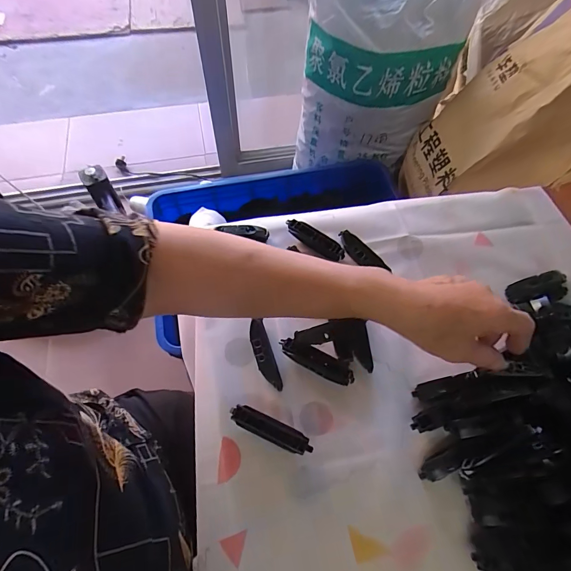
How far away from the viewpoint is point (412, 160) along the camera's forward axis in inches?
34.25

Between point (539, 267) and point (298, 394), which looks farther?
point (539, 267)

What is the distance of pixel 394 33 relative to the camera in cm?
73.9

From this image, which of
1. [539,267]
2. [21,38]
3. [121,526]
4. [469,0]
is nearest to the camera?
[121,526]

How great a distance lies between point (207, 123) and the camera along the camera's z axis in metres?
1.470

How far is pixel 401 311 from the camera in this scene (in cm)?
29.0

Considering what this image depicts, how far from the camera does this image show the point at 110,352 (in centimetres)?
101.7

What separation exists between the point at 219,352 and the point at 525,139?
24.43 inches

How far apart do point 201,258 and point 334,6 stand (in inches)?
26.52

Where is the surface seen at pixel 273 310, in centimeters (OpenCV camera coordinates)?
(-1.1, 2.2, 32.3)

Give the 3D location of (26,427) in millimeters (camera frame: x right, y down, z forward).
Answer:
(-165, 91, 233)

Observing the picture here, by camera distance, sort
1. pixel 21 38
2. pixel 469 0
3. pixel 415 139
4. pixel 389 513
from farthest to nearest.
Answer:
1. pixel 21 38
2. pixel 415 139
3. pixel 469 0
4. pixel 389 513

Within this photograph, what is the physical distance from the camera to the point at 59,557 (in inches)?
8.84

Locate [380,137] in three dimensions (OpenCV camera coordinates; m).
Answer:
(0.230, -0.359, 0.885)

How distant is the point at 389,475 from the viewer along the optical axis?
1.117 feet

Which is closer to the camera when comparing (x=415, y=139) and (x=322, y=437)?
(x=322, y=437)

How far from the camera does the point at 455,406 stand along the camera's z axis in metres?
0.346

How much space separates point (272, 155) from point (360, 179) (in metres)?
0.423

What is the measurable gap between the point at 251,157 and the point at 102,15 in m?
1.249

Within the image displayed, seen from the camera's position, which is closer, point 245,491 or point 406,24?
point 245,491

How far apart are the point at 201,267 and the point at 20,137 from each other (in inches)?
59.51

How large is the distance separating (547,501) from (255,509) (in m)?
0.250

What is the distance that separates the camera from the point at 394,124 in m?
0.856
